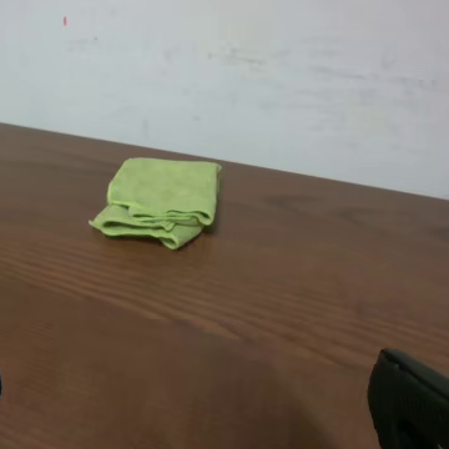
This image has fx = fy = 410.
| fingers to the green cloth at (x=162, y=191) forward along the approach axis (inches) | 13.8 |
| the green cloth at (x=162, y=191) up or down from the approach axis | down |
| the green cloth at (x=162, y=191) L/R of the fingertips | left |
